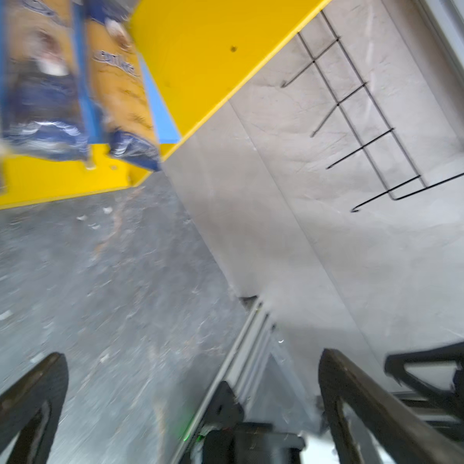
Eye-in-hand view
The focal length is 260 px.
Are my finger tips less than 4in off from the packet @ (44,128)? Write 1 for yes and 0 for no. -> 0
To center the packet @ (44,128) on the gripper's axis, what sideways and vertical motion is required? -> left 4.7in and up 2.2in
